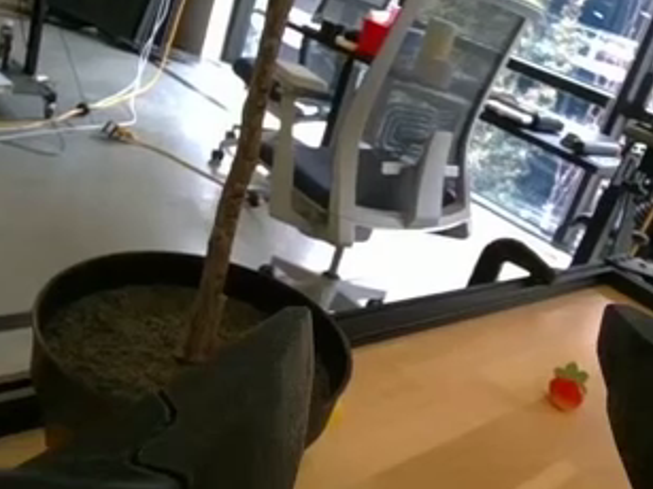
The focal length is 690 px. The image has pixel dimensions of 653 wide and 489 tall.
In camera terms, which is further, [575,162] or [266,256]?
[266,256]

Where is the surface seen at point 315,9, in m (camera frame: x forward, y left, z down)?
(2.963, 0.042, -1.016)

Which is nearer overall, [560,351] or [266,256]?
[560,351]

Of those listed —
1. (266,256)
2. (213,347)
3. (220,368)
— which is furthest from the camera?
(266,256)

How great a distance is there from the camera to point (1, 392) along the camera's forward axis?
32.0 cm

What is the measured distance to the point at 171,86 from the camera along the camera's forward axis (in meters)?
4.069

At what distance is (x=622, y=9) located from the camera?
10.777 ft

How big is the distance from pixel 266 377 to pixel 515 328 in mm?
532

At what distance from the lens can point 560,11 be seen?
3.396m

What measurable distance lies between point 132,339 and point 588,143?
1.960 meters

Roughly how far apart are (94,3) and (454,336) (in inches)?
167.18

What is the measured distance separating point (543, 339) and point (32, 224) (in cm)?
197.6

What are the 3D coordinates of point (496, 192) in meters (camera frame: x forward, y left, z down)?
(3.418, -0.862, -0.264)

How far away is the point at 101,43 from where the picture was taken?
14.335ft

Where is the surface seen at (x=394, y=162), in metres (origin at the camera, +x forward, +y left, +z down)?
(1.761, -0.177, -0.211)

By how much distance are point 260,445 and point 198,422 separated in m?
0.013

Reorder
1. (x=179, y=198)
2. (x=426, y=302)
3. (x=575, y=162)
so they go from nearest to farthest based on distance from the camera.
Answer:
1. (x=426, y=302)
2. (x=575, y=162)
3. (x=179, y=198)

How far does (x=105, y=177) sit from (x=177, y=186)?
10.69 inches

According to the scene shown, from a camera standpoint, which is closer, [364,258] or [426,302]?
[426,302]

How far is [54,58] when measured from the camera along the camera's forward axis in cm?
381.9

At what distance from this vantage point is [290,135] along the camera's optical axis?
1774mm

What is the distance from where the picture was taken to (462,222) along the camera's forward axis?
1.938m

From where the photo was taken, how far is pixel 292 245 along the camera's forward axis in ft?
8.263
